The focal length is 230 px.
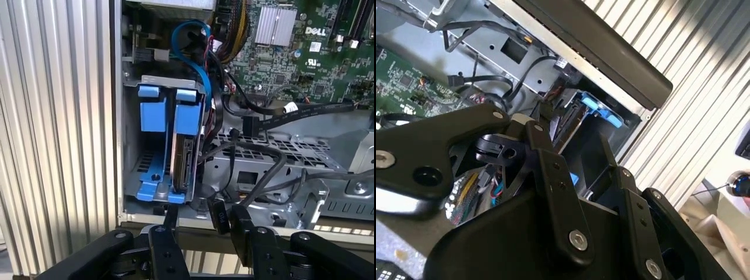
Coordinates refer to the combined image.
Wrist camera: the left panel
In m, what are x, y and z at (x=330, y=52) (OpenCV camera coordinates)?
(0.186, -0.117, 0.299)

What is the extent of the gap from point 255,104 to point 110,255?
286 millimetres

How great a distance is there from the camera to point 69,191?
1.365ft

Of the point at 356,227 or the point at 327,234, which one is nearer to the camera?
the point at 327,234

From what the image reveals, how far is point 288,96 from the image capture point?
1.062ft

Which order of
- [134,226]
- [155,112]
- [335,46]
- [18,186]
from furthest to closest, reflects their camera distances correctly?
[18,186] > [335,46] > [134,226] > [155,112]

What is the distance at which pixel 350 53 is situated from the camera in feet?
0.979

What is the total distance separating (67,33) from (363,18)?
37.7 cm

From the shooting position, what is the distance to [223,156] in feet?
0.919

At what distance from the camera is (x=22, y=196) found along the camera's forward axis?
1.395ft

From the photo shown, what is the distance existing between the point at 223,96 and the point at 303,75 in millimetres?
109

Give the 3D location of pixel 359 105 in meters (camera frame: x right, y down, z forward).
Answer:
(0.244, -0.053, 0.323)

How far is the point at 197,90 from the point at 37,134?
1.034ft

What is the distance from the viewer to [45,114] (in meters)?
0.364

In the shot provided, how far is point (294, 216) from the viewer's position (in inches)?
10.25

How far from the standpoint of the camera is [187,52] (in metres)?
0.248

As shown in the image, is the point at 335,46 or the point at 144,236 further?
the point at 335,46
